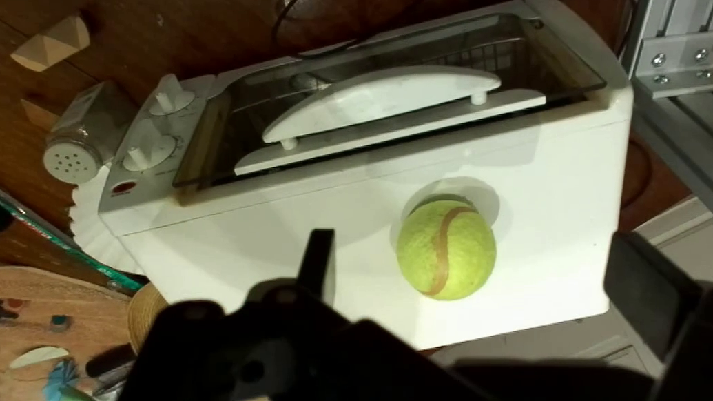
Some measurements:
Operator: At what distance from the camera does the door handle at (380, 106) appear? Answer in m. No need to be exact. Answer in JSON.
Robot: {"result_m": 0.30}
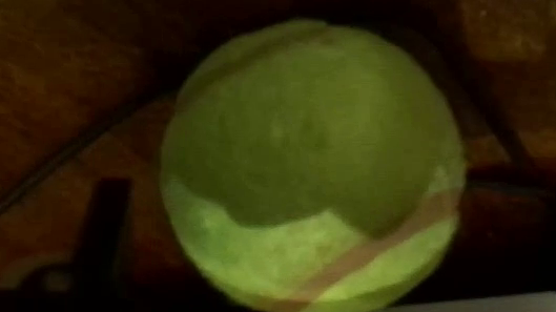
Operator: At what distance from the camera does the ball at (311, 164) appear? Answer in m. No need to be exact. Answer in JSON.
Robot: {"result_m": 0.14}
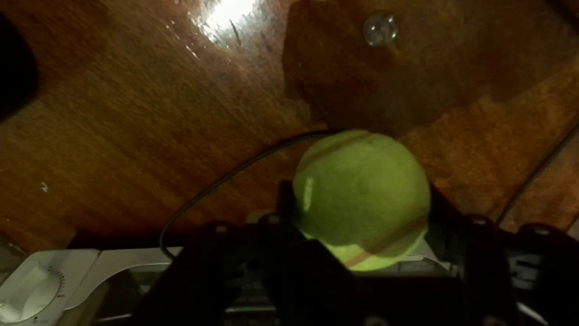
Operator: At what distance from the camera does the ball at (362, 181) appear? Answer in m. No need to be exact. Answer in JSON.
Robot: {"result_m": 0.13}
